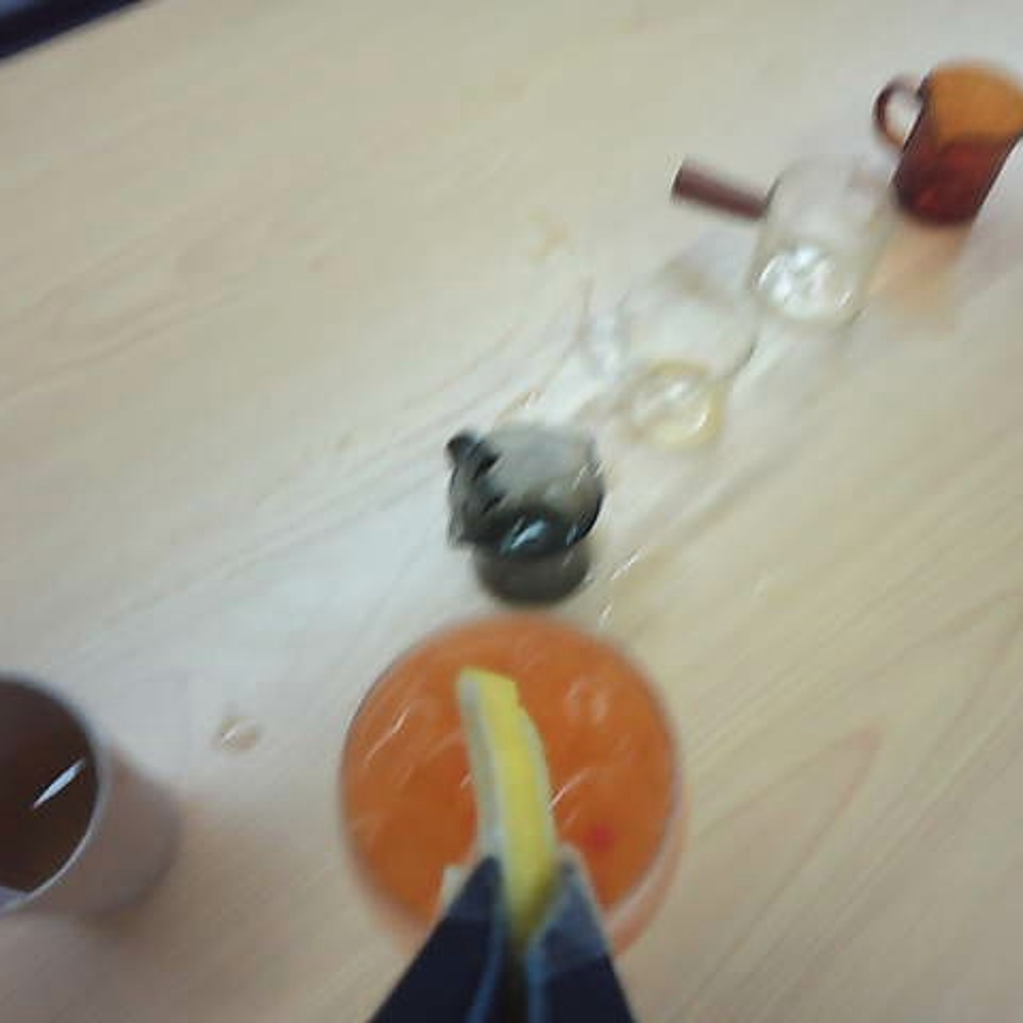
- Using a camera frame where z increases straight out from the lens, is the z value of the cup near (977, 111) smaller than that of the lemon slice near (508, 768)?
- No.
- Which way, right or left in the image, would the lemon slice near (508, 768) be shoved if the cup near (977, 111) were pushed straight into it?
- Left.
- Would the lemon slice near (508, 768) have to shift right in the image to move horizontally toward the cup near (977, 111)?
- Yes.
